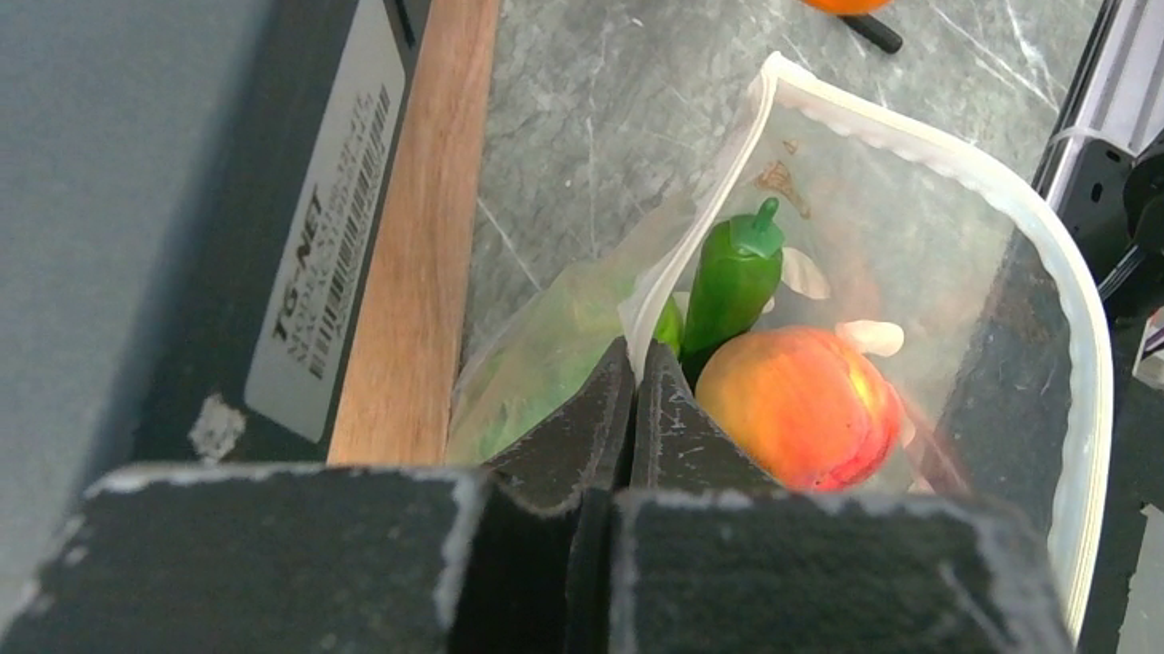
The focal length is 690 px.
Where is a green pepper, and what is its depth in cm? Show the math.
Position in the image: (735, 279)
Edge pixels: (693, 280), (770, 301)
Size in pixels = √((770 - 693)² + (301 - 280)²) = 80 px
Actual size ≈ 3.0 cm
Depth = focal length · actual size / size in pixels = 690 · 3.0 / 80 = 25.9 cm
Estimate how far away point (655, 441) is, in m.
0.090
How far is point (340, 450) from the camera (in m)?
0.324
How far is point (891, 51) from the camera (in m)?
0.473
